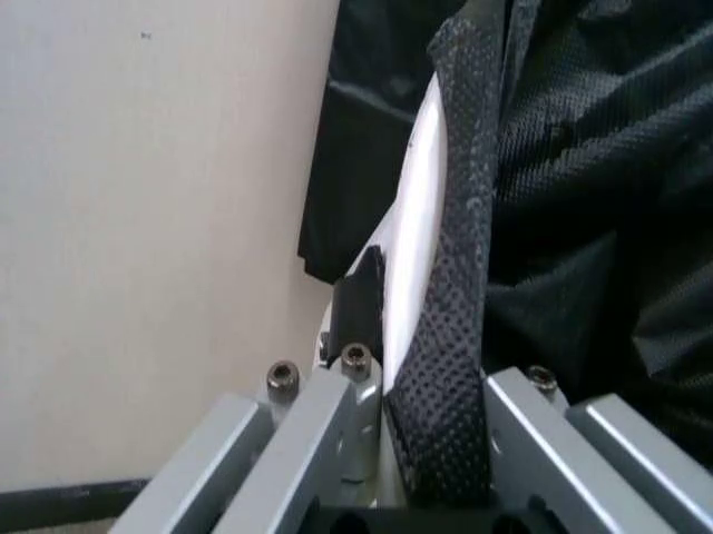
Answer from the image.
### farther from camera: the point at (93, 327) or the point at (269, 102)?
Of the point at (93, 327) and the point at (269, 102), the one sitting further away is the point at (93, 327).

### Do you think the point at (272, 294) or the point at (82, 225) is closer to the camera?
Between the point at (272, 294) and the point at (82, 225), the lens is nearest to the point at (82, 225).

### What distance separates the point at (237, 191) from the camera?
From where the picture was taken, the point at (237, 191) is about 14.6 inches away.

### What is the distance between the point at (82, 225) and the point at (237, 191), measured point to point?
The distance from the point at (82, 225) to the point at (237, 191) is 5.9 inches.

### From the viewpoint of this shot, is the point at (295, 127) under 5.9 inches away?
no

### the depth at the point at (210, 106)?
The range from the camera to the point at (210, 106) is 13.0 inches.

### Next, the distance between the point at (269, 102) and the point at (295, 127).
The estimated distance from the point at (295, 127) to the point at (269, 102) is 1.2 inches.

